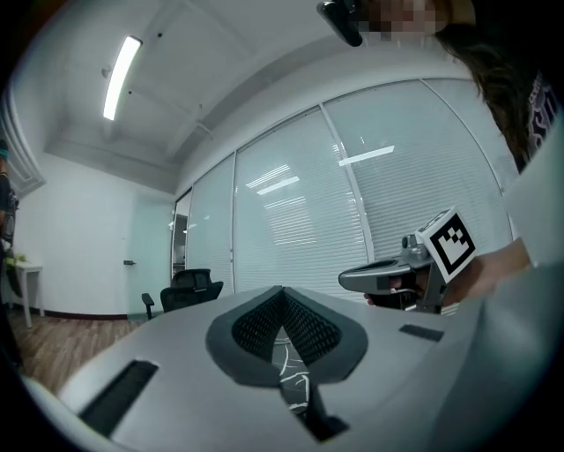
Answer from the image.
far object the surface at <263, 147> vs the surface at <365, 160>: the surface at <263, 147>
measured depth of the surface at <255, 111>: 5.1 feet
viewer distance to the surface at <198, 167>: 6.7 feet
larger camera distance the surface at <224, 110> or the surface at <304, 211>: the surface at <224, 110>
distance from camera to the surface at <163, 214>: 7.1 feet
